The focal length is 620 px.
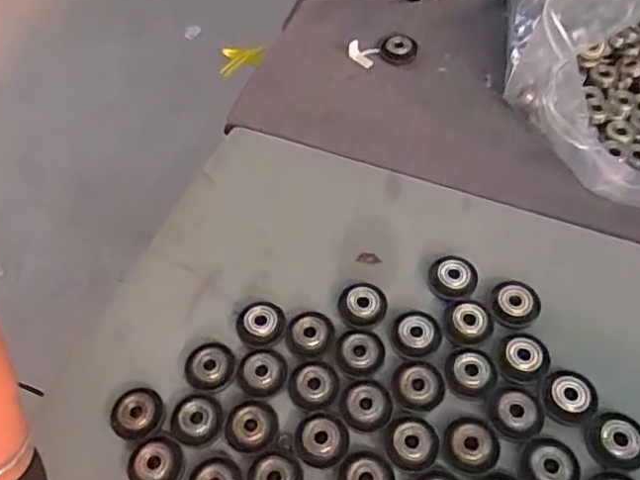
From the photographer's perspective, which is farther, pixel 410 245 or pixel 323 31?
pixel 323 31

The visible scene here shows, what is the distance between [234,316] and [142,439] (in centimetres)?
9.7

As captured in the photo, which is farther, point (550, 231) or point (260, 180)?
point (260, 180)

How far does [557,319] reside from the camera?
1.310 ft

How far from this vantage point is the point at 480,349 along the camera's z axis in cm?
39.0

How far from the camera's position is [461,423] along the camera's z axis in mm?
366

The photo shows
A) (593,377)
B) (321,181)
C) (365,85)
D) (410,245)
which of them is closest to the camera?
(593,377)

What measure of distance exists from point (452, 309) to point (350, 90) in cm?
22.3

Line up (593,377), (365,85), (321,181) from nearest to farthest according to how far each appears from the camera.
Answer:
(593,377) → (321,181) → (365,85)

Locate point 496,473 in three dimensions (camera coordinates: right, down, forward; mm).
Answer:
(99, 131, 353)

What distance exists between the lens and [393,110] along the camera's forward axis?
1.684 ft

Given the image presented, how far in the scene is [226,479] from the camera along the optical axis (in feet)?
1.16

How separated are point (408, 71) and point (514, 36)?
0.299ft

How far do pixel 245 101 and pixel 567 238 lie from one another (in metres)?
0.28

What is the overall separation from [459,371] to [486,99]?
24.6cm

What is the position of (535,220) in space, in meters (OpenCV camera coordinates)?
(0.155, -0.014, 0.450)

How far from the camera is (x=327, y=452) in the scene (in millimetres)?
361

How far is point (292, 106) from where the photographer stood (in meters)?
0.53

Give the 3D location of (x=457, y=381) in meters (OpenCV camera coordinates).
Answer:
(0.084, 0.086, 0.381)

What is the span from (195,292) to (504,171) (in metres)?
0.25

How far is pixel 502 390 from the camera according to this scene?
37.7cm

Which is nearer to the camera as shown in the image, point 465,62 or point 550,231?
point 550,231

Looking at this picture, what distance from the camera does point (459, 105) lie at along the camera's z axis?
518 mm
